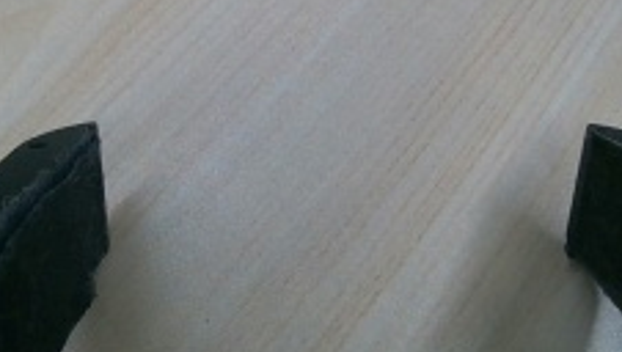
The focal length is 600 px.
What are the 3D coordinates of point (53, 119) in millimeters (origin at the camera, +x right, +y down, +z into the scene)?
(-50, -11, 113)

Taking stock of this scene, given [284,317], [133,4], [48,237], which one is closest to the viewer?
[48,237]

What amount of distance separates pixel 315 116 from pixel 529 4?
5.5cm

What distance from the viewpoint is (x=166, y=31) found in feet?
0.400

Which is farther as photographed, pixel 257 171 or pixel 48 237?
pixel 257 171

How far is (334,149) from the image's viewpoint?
0.372 feet

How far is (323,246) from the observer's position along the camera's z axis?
0.348 feet

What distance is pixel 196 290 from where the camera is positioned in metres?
0.102

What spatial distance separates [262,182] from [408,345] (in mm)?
37

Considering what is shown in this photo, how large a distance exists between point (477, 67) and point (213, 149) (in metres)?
0.056

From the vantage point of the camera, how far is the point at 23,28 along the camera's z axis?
12.1cm

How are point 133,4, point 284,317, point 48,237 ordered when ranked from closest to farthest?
point 48,237
point 284,317
point 133,4

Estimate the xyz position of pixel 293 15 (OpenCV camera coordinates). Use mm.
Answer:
(-4, -34, 125)

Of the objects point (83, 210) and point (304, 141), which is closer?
point (83, 210)

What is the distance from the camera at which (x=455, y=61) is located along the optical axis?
0.401 feet

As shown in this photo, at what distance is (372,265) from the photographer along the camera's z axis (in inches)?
4.15

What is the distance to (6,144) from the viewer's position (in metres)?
0.111

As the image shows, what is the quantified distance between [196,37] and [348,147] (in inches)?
1.56

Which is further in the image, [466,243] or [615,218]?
[466,243]

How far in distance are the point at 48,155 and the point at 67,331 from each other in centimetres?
2.3

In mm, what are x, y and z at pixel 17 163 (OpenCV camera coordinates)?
(-37, -2, 74)

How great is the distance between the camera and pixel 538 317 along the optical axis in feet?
0.338
